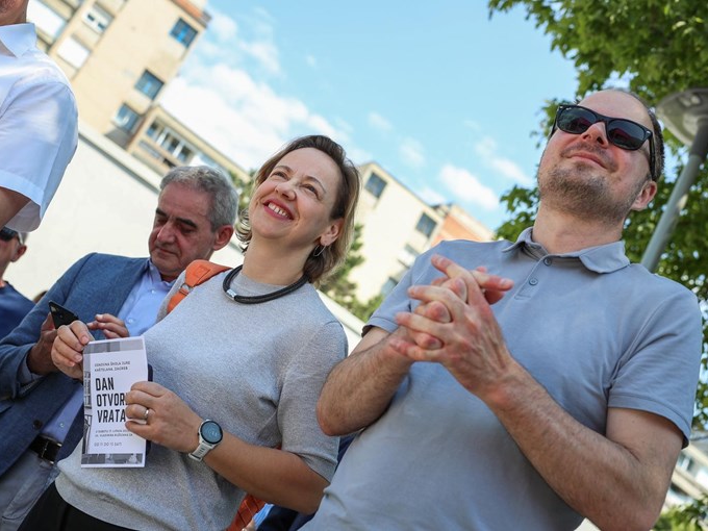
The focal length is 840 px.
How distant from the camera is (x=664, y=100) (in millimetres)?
6762

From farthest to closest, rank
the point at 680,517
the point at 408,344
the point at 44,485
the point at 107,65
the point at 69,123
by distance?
1. the point at 107,65
2. the point at 680,517
3. the point at 44,485
4. the point at 69,123
5. the point at 408,344

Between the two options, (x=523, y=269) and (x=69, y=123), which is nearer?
(x=523, y=269)

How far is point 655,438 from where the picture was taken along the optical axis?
5.87 feet

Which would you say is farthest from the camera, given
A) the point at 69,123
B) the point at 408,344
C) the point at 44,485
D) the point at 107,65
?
the point at 107,65

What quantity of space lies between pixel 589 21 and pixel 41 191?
22.8ft

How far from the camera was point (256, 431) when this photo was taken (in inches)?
95.2

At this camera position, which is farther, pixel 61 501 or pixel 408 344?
pixel 61 501

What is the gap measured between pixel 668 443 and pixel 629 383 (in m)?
0.15

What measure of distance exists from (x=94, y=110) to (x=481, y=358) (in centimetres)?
4832

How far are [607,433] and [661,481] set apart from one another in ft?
0.47

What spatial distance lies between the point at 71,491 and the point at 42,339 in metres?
0.86

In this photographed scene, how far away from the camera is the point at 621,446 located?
1753 mm

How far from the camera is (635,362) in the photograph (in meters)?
1.87

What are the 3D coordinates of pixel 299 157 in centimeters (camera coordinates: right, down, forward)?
(-19, -37, 286)

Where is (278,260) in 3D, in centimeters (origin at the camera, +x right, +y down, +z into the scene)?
(-24, -1, 270)

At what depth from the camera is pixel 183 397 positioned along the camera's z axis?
94.6 inches

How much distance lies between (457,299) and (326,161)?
50.5 inches

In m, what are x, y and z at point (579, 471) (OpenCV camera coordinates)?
(0.45, 0.41, 1.71)

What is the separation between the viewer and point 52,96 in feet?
8.37

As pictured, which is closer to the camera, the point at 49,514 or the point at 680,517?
the point at 49,514

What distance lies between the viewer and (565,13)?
893 centimetres

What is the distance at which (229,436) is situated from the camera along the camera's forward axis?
229 cm
